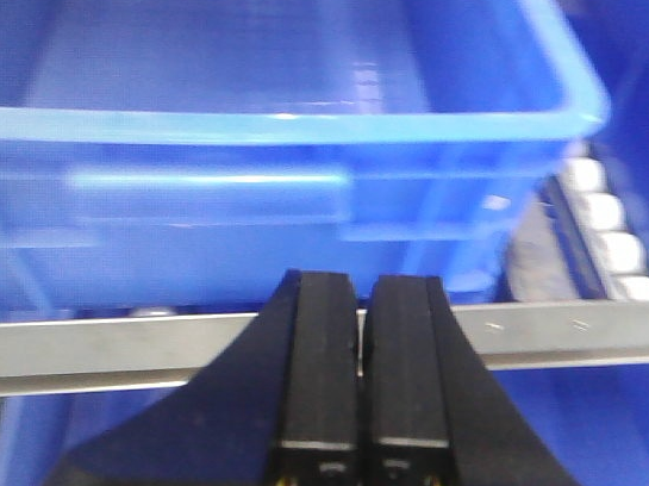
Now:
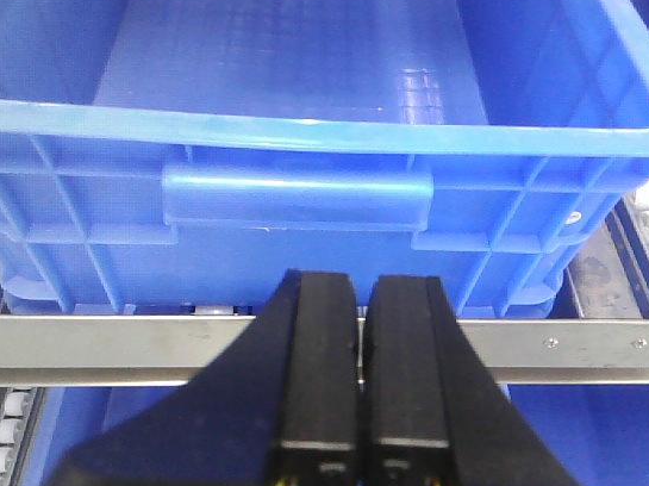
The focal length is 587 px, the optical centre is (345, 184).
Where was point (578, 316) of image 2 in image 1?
[516, 300]
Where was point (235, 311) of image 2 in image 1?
[174, 311]
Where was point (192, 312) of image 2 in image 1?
[130, 314]
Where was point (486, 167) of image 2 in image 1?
[402, 155]
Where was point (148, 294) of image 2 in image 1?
[80, 299]
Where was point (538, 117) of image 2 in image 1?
[470, 105]
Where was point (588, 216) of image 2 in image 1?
[513, 200]
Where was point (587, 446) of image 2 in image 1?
[552, 428]
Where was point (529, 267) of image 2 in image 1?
[460, 254]
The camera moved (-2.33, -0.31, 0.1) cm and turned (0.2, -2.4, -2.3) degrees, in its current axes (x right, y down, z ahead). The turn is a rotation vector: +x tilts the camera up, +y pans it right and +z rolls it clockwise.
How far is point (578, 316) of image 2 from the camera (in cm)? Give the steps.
Match in image 1: (516, 300)
Lens distortion: small
Corrected for the turn = (516, 300) rotated by (-0.2, 2.4, 2.3) degrees = (538, 311)
Disparity in x = 538 - 578 = -40 px
Pixels from centre = 538 - 345 = 193 px
Depth = (focal length · move right - pixels from centre · move ahead) / disparity = (587 · (-2.33) - 193 · 0.1) / (-40) = (-1367.71 - 19.3) / (-40) = -1387.01 / (-40) = 34.7 cm
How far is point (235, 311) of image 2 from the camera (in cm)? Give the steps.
Match in image 1: (174, 311)
Lens distortion: small
Corrected for the turn = (174, 311) rotated by (-0.2, 2.4, 2.3) degrees = (195, 305)
Disparity in x = 195 - 235 = -40 px
Pixels from centre = 195 - 345 = -150 px
Depth = (focal length · move right - pixels from centre · move ahead) / disparity = (587 · (-2.33) - (-150) · 0.1) / (-40) = (-1367.71 - (-15)) / (-40) = -1352.71 / (-40) = 33.8 cm
